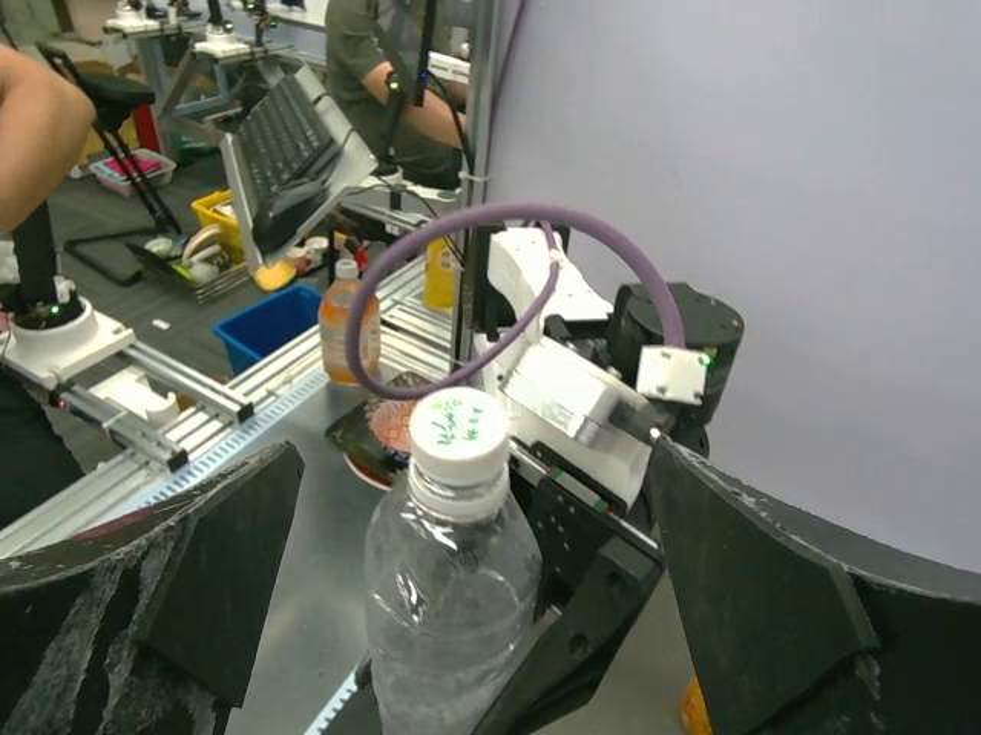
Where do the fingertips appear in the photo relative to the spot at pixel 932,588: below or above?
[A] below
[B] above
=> B
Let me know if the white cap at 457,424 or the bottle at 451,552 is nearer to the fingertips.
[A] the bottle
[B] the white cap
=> B
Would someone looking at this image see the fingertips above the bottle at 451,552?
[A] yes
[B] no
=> A
